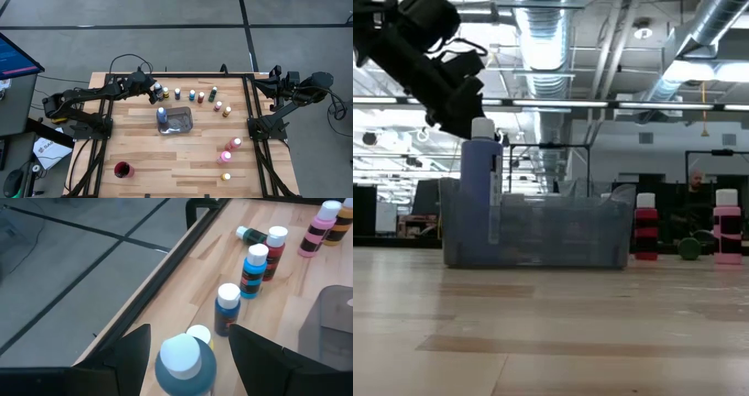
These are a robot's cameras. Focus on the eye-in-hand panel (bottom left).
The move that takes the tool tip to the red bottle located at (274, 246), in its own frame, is fourteen centimetres right, four centimetres up and twenty centimetres forward.
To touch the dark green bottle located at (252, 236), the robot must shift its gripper fifteen centimetres right, five centimetres up and thirty-one centimetres forward.
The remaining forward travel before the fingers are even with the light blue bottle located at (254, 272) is seventeen centimetres.
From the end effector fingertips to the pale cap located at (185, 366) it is three centimetres.
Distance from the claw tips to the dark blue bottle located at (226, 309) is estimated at thirteen centimetres.
